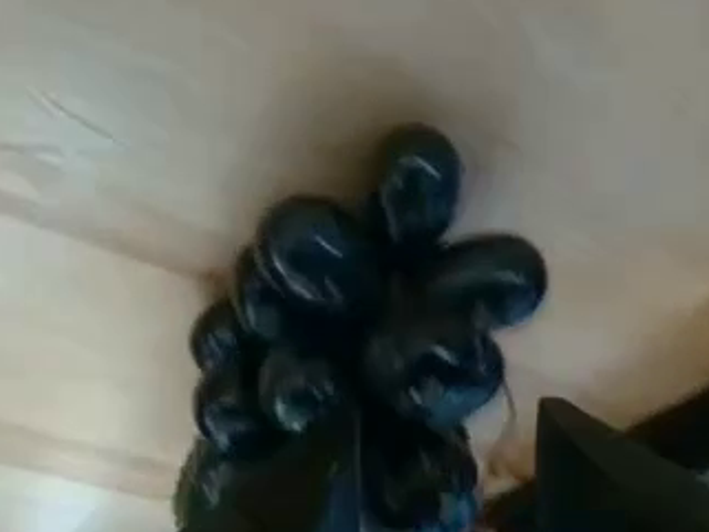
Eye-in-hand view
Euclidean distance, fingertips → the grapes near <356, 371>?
1.7 centimetres
